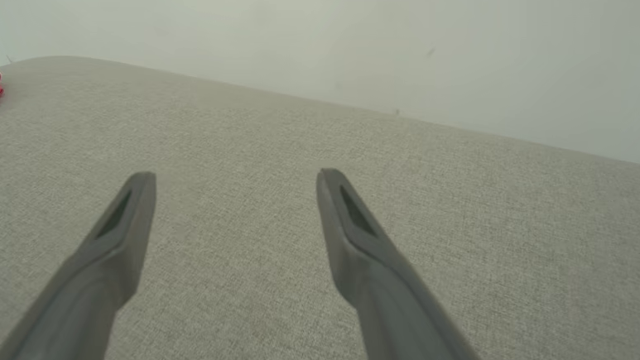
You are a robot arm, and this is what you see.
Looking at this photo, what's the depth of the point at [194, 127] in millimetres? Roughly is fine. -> Around 310 mm
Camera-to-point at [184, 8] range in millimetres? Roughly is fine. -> Around 616 mm
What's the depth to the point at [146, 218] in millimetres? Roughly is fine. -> Around 89 mm
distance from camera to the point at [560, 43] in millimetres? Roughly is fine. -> Around 463 mm
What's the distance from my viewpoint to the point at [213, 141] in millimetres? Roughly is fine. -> Around 293 mm
